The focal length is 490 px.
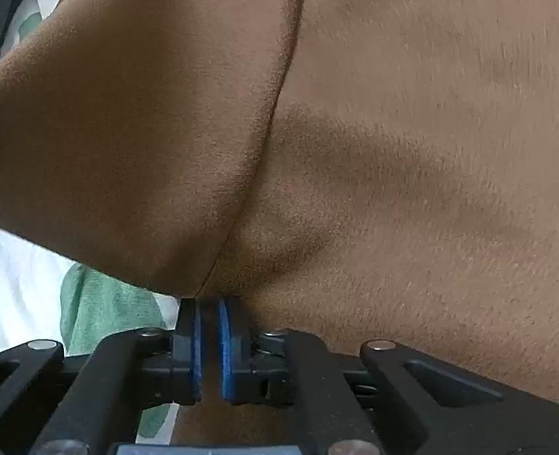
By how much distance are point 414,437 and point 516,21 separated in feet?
0.457

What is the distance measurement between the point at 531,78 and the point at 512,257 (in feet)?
0.188

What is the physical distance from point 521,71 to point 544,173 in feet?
0.112

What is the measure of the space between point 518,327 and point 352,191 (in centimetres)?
6.6

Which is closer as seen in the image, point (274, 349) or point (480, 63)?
point (274, 349)

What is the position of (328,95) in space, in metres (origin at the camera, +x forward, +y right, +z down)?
(0.159, 0.017, -0.043)

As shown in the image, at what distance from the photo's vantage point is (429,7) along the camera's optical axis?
0.505ft

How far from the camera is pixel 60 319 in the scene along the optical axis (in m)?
0.194

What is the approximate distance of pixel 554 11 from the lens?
0.464 feet

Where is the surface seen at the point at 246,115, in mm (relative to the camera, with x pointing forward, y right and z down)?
(157, -10, -36)

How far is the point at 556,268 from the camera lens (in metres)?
0.129

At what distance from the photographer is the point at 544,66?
0.140 m

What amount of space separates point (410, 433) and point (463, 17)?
0.445 feet

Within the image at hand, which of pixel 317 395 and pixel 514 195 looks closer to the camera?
pixel 317 395

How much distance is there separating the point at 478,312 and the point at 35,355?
0.116 m

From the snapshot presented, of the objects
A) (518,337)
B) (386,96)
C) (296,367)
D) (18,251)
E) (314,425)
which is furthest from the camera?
(18,251)

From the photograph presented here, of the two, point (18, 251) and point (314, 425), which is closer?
point (314, 425)

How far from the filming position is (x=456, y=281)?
0.140 m

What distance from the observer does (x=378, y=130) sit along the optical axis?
0.496 ft

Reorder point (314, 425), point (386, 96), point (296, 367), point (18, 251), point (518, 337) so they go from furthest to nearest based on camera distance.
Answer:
point (18, 251), point (386, 96), point (518, 337), point (296, 367), point (314, 425)

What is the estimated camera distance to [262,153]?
0.524 feet

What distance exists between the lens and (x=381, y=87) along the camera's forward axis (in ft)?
0.511

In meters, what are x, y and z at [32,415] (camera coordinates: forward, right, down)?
(0.069, -0.039, 0.031)
